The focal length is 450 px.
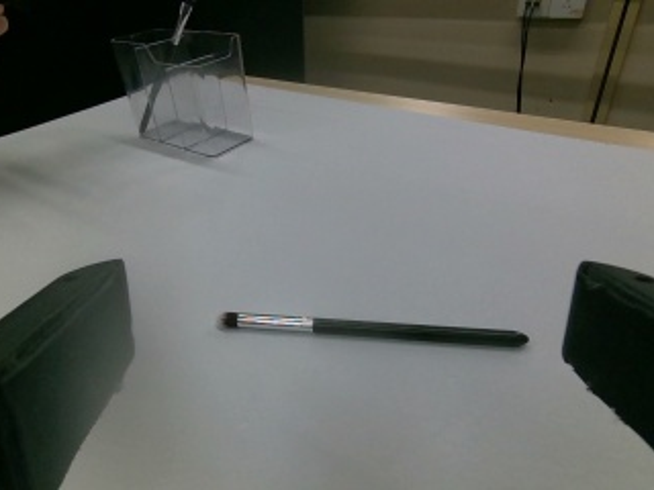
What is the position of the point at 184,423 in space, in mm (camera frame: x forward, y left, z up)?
(190, 62, -78)

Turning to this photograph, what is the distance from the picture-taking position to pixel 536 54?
1.364 metres

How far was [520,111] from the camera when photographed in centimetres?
146.3

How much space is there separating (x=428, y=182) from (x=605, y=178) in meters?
0.131

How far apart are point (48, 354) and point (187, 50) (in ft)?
1.482

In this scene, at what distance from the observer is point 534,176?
0.353 meters

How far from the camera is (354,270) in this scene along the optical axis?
27.0 centimetres

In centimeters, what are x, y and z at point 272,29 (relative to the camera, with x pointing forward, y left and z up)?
(132.2, 16.3, 64.8)

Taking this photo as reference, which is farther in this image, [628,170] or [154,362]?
[628,170]

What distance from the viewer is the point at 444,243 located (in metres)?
0.286

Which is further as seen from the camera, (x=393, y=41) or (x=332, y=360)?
(x=393, y=41)

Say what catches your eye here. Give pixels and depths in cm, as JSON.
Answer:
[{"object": "table", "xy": [364, 329], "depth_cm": 22.6}]

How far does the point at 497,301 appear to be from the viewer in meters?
0.242

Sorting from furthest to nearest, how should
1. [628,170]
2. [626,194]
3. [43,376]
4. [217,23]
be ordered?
[217,23] > [628,170] > [626,194] > [43,376]

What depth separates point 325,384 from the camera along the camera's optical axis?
204 millimetres

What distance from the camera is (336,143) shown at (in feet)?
1.415

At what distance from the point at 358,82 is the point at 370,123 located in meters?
1.358

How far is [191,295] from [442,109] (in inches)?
16.43
